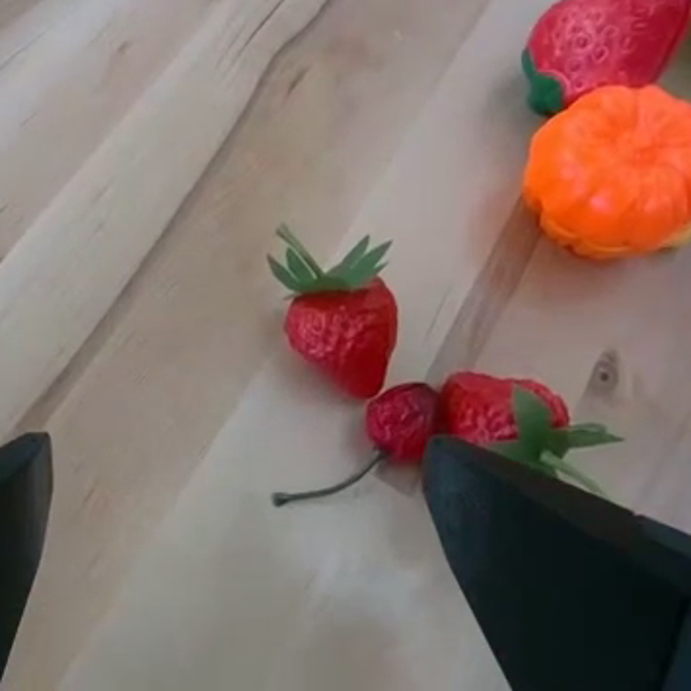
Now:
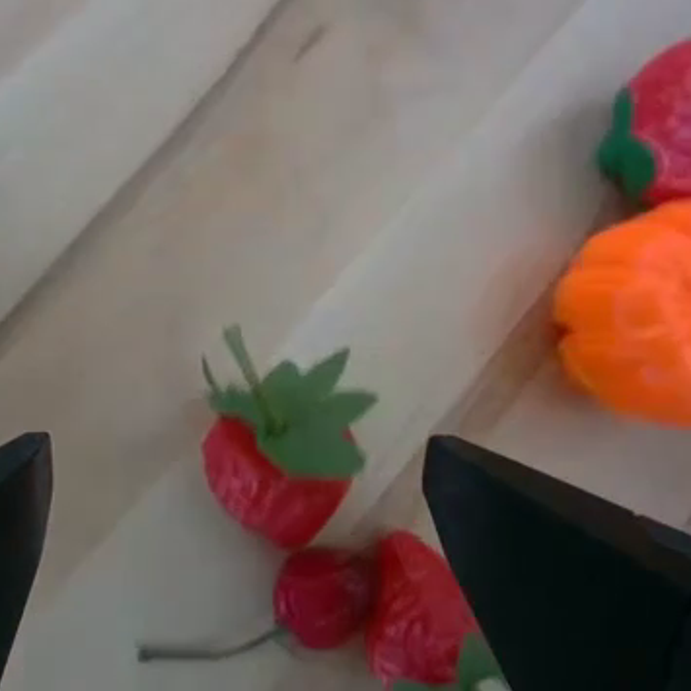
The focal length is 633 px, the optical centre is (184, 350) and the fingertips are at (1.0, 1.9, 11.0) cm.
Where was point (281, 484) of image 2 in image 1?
[341, 307]
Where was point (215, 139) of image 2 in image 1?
[247, 149]
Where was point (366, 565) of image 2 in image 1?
[434, 395]
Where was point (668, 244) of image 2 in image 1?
[578, 115]
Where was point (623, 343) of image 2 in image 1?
[573, 185]
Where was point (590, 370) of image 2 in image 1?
[563, 222]
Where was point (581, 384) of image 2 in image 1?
[564, 240]
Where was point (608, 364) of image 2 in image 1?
[571, 207]
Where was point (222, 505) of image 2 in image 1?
[307, 354]
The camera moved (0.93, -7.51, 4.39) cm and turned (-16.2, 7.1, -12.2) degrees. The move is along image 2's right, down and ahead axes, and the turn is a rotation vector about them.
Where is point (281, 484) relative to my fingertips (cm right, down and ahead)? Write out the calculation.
Same point in image 1: (341, 307)
Lens distortion: small
With the camera's turn undone = (341, 307) rotated by (16.2, -7.1, 12.2) degrees = (291, 151)
Shift in y = 151 - 484 = -333 px
Pixels from centre = 151 - 350 = -199 px
Depth = (focal length * move down - pixels from centre * move ahead) / shift = (633 * (-7.51) - (-199) * 4.39) / (-333) = (-4753.83 - (-873.61)) / (-333) = -3880.22 / (-333) = 11.7 cm
Right of the camera = (x - centre x) * depth / focal length = (281 - 184) * 11.7 / 633 = 1.8 cm
Down from the camera = (y - centre y) * depth / focal length = (484 - 350) * 11.7 / 633 = 2.5 cm
Offset = (right, down, depth) - fingertips = (1.8, 2.5, 11.7) - (1.0, 1.9, 11.0) = (0.8, 0.6, 0.7) cm
Between the fingers? maybe
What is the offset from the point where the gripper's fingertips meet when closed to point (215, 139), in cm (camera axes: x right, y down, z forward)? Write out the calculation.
Same point in image 1: (247, 149)
Lens distortion: small
With the camera's turn undone = (247, 149) rotated by (16.2, -7.1, 12.2) degrees = (239, -57)
Shift in y = -57 - 139 = -196 px
Pixels from centre = -57 - 350 = -407 px
Depth = (focal length * move down - pixels from centre * move ahead) / shift = (633 * (-7.51) - (-407) * 4.39) / (-196) = (-4753.83 - (-1786.73)) / (-196) = -2967.1 / (-196) = 15.1 cm
Right of the camera = (x - centre x) * depth / focal length = (215 - 184) * 15.1 / 633 = 0.7 cm
Down from the camera = (y - centre y) * depth / focal length = (139 - 350) * 15.1 / 633 = -5.0 cm
Offset = (right, down, depth) - fingertips = (0.7, -5.0, 15.1) - (1.0, 1.9, 11.0) = (-0.3, -6.9, 4.1) cm
Between the fingers? no
